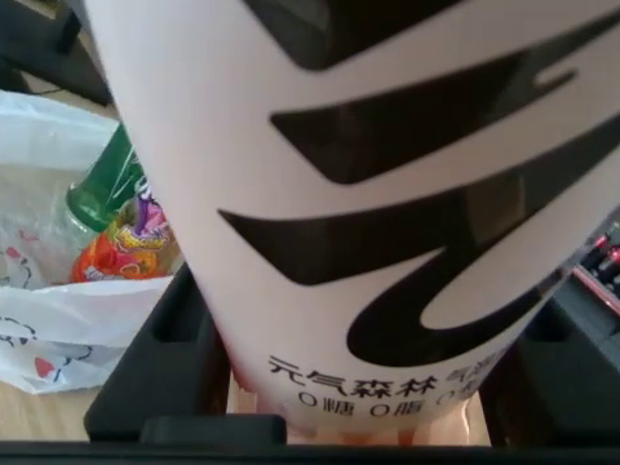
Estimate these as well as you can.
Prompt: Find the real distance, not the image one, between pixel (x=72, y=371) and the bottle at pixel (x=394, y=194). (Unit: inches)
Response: 11.3 in

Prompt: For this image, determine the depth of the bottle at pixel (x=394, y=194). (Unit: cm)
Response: 4.5 cm

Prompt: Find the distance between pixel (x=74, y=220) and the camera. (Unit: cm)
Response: 38.6 cm

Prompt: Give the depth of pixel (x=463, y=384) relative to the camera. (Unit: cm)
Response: 7.4 cm

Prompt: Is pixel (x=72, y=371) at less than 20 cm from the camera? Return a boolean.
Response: false

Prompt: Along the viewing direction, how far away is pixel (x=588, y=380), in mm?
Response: 73 mm

